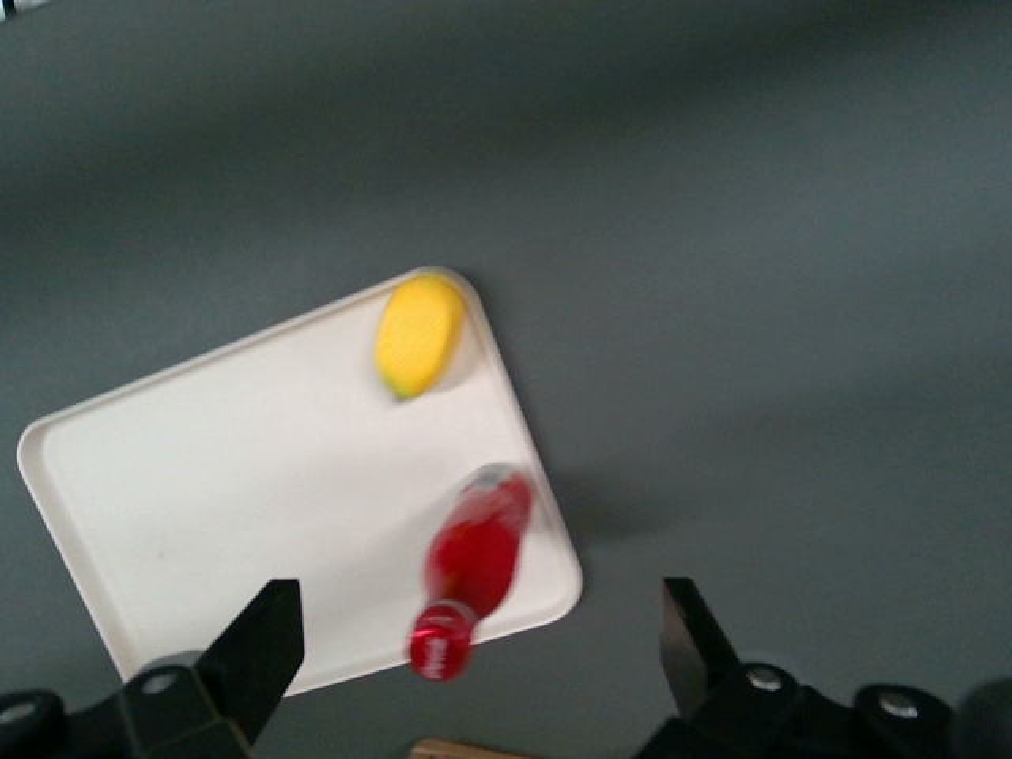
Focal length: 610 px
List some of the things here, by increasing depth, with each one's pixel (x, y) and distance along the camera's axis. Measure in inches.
red bottle: [470, 563]; 12.3 in
yellow mango: [416, 339]; 14.8 in
white tray: [169, 498]; 18.2 in

